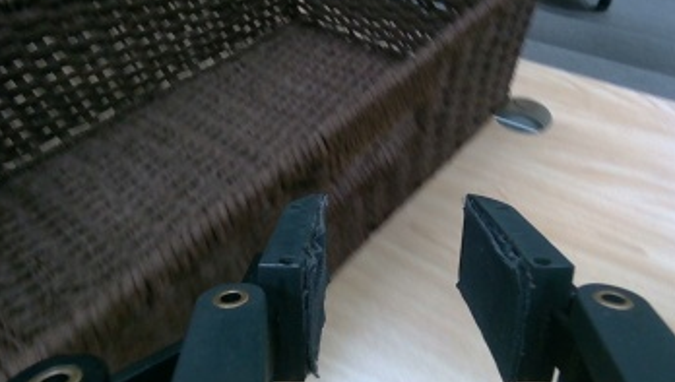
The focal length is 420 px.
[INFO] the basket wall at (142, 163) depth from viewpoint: 33.3cm
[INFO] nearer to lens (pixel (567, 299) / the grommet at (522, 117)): pixel (567, 299)
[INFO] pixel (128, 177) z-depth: 32.4cm
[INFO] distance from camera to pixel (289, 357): 7.6cm
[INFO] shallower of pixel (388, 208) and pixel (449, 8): pixel (388, 208)
